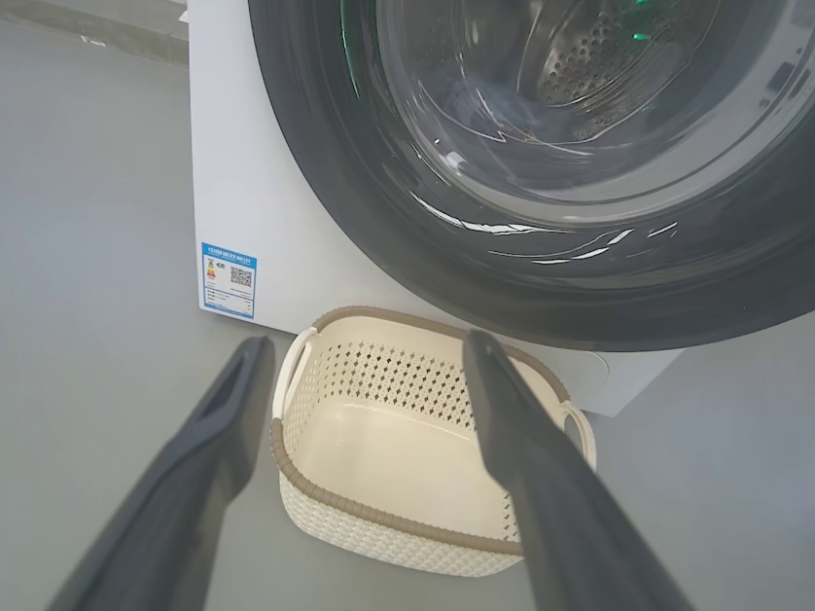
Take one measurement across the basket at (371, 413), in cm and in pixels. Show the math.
Real size ≈ 24.6 cm
Opposite edges: (341, 310), (416, 568)
Size in pixels = √((416 − 341)² + (568 − 310)²) = 269 px
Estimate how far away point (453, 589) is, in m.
0.45
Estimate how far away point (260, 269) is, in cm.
54.6
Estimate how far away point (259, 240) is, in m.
0.52
